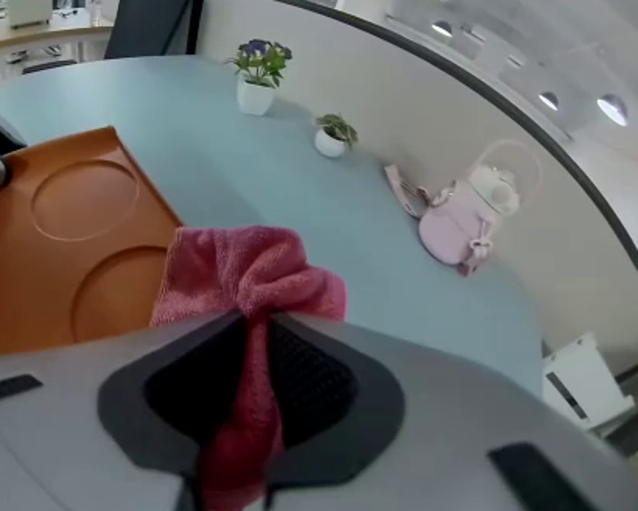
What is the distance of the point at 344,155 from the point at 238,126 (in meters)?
0.224

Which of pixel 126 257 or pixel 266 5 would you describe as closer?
pixel 126 257

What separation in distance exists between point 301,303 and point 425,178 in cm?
48.4

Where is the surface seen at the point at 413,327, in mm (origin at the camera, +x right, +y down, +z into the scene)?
(115, 90, 294)

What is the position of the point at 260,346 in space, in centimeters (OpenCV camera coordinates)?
(-2.6, 4.5, 11.2)

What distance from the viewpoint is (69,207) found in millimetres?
101

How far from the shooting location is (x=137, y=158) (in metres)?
0.227

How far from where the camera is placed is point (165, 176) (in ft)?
0.775

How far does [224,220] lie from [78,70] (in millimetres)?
560

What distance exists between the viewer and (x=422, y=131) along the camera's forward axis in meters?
0.442

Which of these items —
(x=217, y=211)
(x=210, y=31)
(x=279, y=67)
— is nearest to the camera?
(x=217, y=211)

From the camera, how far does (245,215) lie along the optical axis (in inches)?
10.43

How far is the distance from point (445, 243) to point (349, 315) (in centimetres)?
20.5

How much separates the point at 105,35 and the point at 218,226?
1.263m

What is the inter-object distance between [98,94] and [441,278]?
690mm

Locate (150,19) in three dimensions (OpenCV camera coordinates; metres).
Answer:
(-0.518, -0.754, 0.375)

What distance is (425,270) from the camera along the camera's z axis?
1.201 ft

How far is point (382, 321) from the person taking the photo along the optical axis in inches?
10.93

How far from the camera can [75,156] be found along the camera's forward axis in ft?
0.373

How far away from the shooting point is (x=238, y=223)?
0.840 feet

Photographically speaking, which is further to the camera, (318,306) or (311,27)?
(311,27)

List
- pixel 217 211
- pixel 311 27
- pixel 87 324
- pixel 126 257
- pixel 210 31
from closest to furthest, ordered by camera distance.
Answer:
pixel 87 324
pixel 126 257
pixel 217 211
pixel 311 27
pixel 210 31
